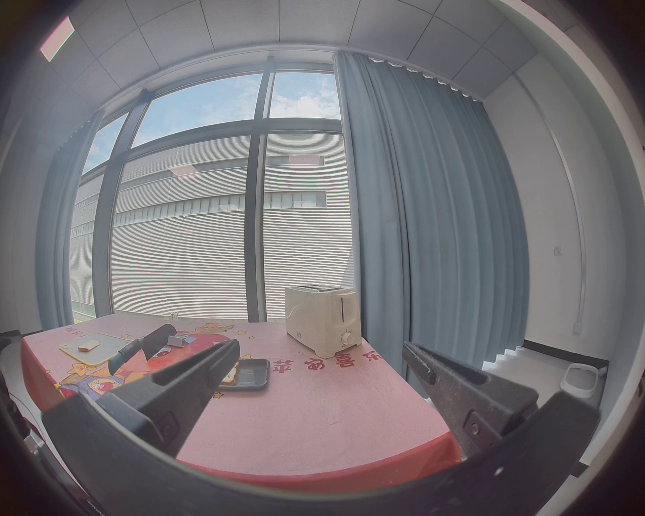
point (283,381) z-depth: 29.8cm
true distance point (283,381) to point (235,296): 84.2cm
measured depth of point (411,310): 89.7cm
range to point (381,395): 24.4cm
point (213,220) depth (from camera): 100.7cm
distance camera to point (422,180): 93.2cm
depth at point (307,134): 106.1cm
point (235,296) depth estimate: 100.9cm
